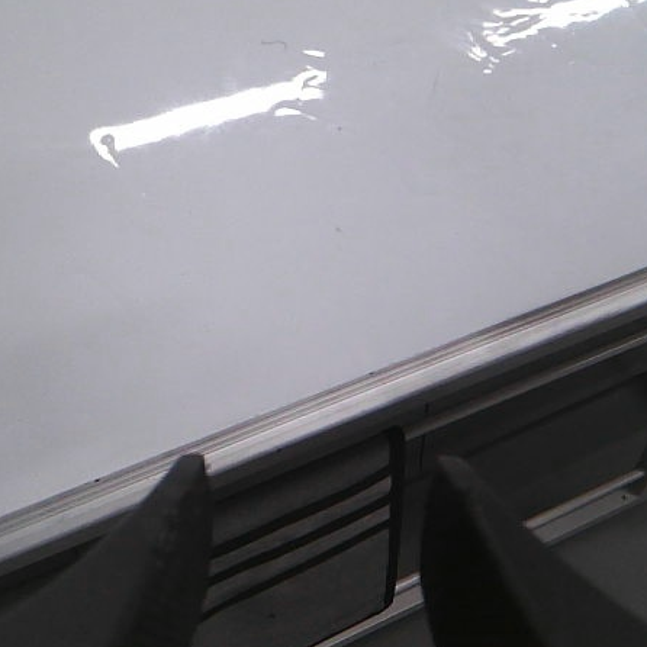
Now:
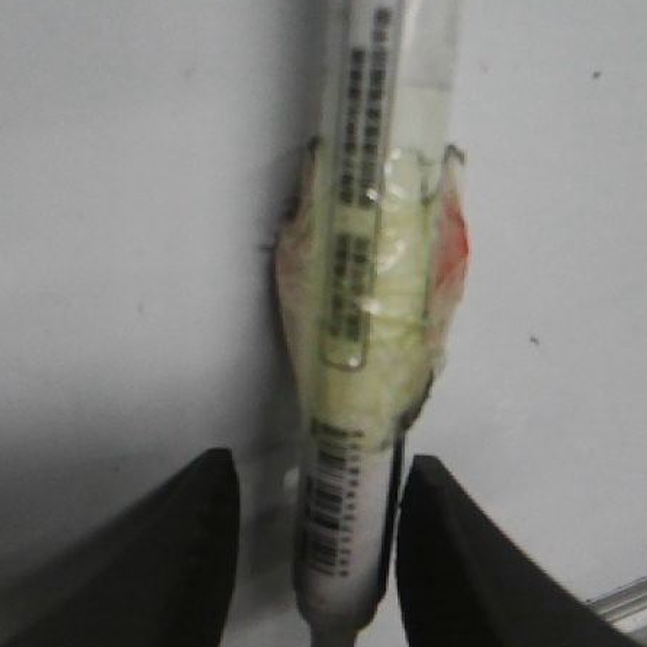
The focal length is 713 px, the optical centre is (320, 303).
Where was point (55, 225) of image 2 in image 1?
[159, 182]
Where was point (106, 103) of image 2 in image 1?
[174, 144]
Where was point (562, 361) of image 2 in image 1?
[346, 239]
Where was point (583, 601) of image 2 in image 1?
on the gripper
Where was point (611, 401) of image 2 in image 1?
[373, 258]
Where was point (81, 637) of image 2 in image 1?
on the gripper
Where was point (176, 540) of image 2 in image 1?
on the gripper
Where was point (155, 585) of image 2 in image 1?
on the gripper
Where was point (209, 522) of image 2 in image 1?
on the gripper
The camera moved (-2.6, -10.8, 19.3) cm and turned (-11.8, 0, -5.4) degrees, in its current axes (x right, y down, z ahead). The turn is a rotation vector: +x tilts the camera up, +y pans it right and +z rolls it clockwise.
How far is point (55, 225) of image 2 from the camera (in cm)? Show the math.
In image 1: (159, 182)
Lens distortion: small
Without the rotation = (159, 182) rotated by (11.8, 0, 5.4) degrees = (169, 7)
Disparity in y = 7 - 225 = -218 px
Pixels from centre = 7 - 303 = -296 px
Depth = (focal length × move down - pixels from centre × move ahead) / disparity = (713 × (-10.8) - (-296) × 19.3) / (-218) = (-7700.4 - (-5712.8)) / (-218) = -1987.6 / (-218) = 9.1 cm
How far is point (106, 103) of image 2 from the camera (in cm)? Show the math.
In image 1: (174, 144)
Lens distortion: small
Without the rotation = (174, 144) rotated by (11.8, 0, 5.4) degrees = (187, -34)
Disparity in y = -34 - 103 = -137 px
Pixels from centre = -34 - 303 = -337 px
Depth = (focal length × move down - pixels from centre × move ahead) / disparity = (713 × (-10.8) - (-337) × 19.3) / (-137) = (-7700.4 - (-6504.1)) / (-137) = -1196.3 / (-137) = 8.7 cm
